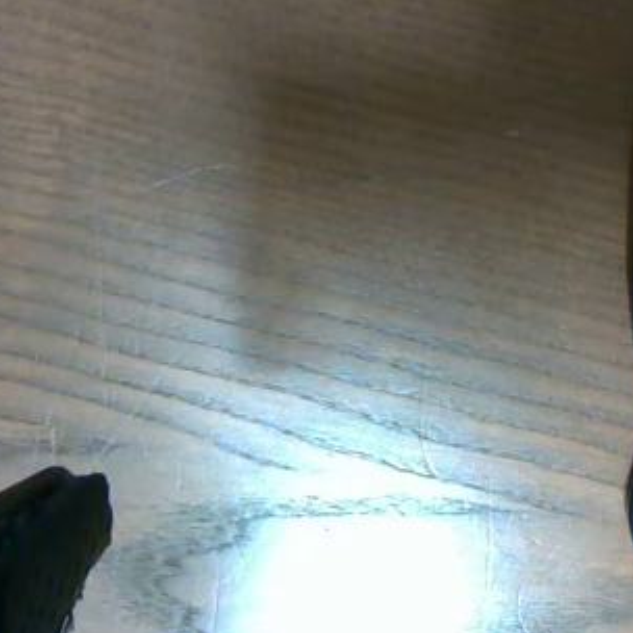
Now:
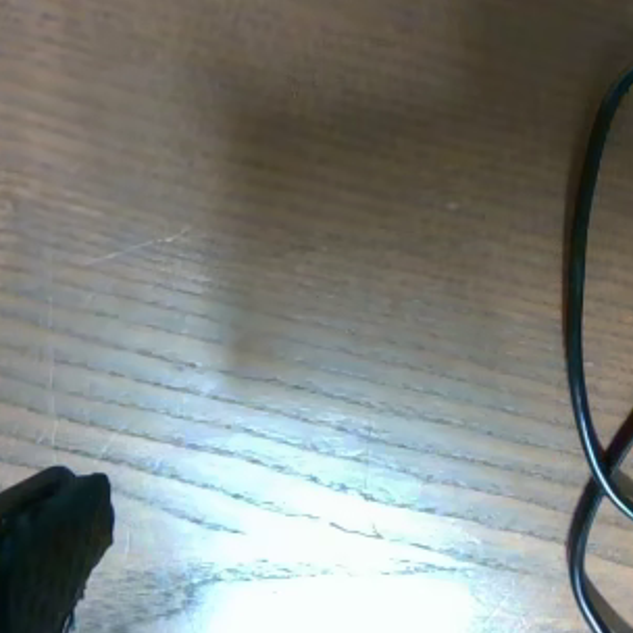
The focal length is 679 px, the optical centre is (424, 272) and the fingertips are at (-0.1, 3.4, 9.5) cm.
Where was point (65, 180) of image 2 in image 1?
[112, 104]
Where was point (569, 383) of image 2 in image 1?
out of view
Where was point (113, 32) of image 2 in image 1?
out of view
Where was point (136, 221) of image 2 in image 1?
[184, 148]
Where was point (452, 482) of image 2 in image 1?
[509, 422]
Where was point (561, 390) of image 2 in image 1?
[624, 329]
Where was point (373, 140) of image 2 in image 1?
[430, 63]
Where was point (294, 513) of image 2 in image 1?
[346, 450]
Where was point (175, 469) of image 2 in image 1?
[226, 403]
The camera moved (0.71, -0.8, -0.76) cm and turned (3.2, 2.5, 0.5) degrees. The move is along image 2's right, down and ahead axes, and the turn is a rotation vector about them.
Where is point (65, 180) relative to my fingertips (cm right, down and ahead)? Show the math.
Match in image 1: (112, 104)
Lens distortion: small
Corrected for the turn = (112, 104) rotated by (-3.2, -2.5, -0.5) degrees = (78, 143)
Parallax in y = 143 - 180 = -37 px
Pixels from centre = 143 - 272 = -129 px
Depth = (focal length * move down - pixels from centre * move ahead) / parallax = (679 * (-0.8) - (-129) * (-0.76)) / (-37) = (-543.2 - 98.04) / (-37) = -641.24 / (-37) = 17.3 cm
Right of the camera = (x - centre x) * depth / focal length = (65 - 424) * 17.3 / 679 = -9.1 cm
Down from the camera = (y - centre y) * depth / focal length = (180 - 272) * 17.3 / 679 = -2.3 cm
Offset = (right, down, depth) - fingertips = (-9.1, -2.3, 17.3) - (-0.1, 3.4, 9.5) = (-9.0, -5.7, 7.8) cm
Between the fingers? no
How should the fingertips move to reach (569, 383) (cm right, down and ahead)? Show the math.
Match in image 1: out of view, so can't triangulate
Estimated depth ≈ 18.7 cm
Right of the camera = (x - centre x) * depth / focal length = (569 - 424) * 18.7 / 679 = 4.0 cm
Down from the camera = (y - centre y) * depth / focal length = (383 - 272) * 18.7 / 679 = 3.1 cm
Offset = (right, down, depth) - fingertips = (4.0, 3.1, 18.7) - (-0.1, 3.4, 9.5) = (4.1, -0.3, 9.2) cm
Between the fingers? no
